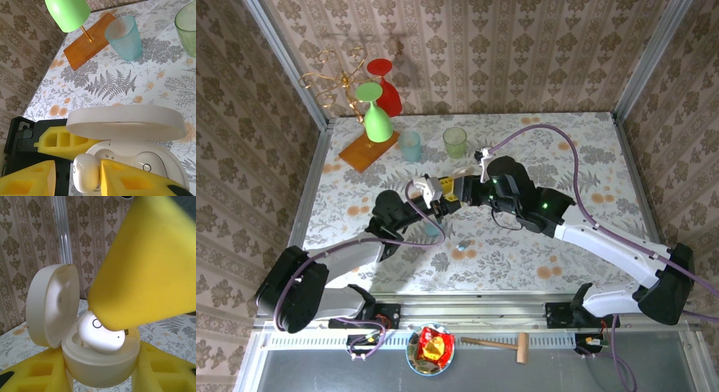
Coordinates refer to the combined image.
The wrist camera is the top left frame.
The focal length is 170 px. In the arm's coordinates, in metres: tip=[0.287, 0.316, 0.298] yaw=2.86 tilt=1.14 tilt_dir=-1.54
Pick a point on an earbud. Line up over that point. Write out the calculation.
Earbud: at (85, 173)
Going straight down, the gripper lands at: (77, 168)
Gap right in the image ≈ 0.004 m
Gap up in the image ≈ -0.003 m
Image right, in the arm's axes = (cos(yaw), sin(yaw)) = (cos(2.86), sin(2.86)) = (-0.961, 0.278)
Image up, in the arm's axes = (-sin(yaw), cos(yaw)) = (-0.278, -0.961)
Move = gap right × image right + gap up × image up = 0.004 × (-0.961, 0.278) + (-0.003) × (-0.278, -0.961) = (-0.003, 0.004) m
New position = tip + move = (0.287, 0.316) + (-0.003, 0.004) = (0.284, 0.320) m
Length of the move = √((-0.003)² + 0.004²) = 0.005 m
Lined up before the move (within 0.02 m)? 0.005 < 0.02, so yes
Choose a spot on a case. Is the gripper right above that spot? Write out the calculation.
Case: at (161, 162)
Going straight down, the gripper lands at: (77, 168)
Gap right in the image ≈ 0.040 m
Gap up in the image ≈ -0.001 m
Image right, in the arm's axes = (cos(yaw), sin(yaw)) = (cos(2.86), sin(2.86)) = (-0.961, 0.278)
Image up, in the arm's axes = (-sin(yaw), cos(yaw)) = (-0.278, -0.961)
Move = gap right × image right + gap up × image up = 0.040 × (-0.961, 0.278) + (-0.001) × (-0.278, -0.961) = (-0.038, 0.012) m
New position = tip + move = (0.287, 0.316) + (-0.038, 0.012) = (0.249, 0.328) m
Length of the move = √((-0.038)² + 0.012²) = 0.040 m
Lined up (within 0.02 m)? 0.040 ≥ 0.02, so no
